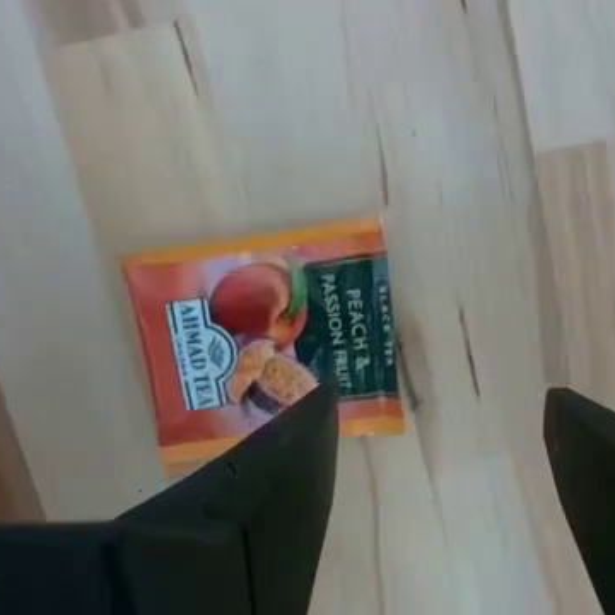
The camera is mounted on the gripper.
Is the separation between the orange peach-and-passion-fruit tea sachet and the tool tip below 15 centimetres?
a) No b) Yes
b)
